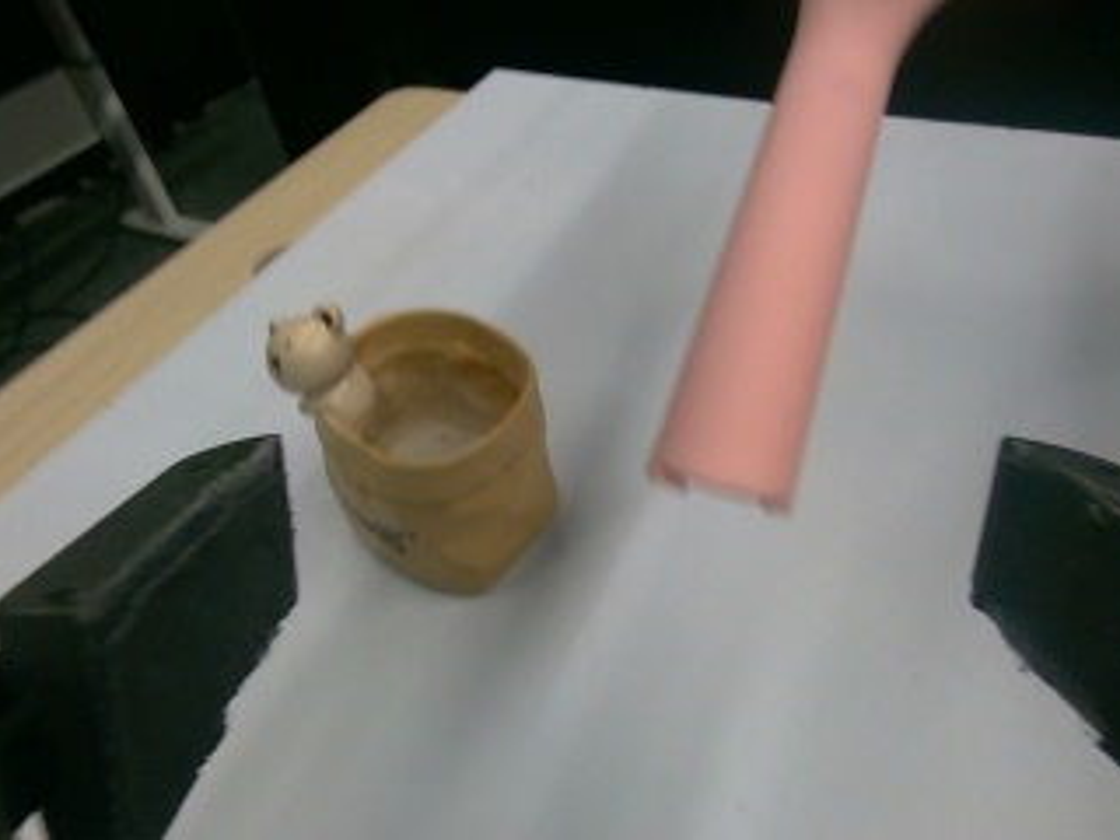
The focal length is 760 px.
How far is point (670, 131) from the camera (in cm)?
50.7
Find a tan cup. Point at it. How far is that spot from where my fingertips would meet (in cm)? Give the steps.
Where the fingertips would meet: pixel (631, 470), depth ≈ 11.4 cm
Tan cup: pixel (439, 463), depth ≈ 22.5 cm
Ahead = object depth - fingertip depth = 22.5 - 11.4 = 11.1 cm
Right of the fingertips ≈ -4.7 cm
Down from the fingertips ≈ 0.5 cm
Total distance = √(ahead² + right² + down²) = √(11.1² + (-4.7)² + 0.5²) = 12.1 cm
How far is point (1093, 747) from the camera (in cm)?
23.0
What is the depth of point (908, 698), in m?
0.244
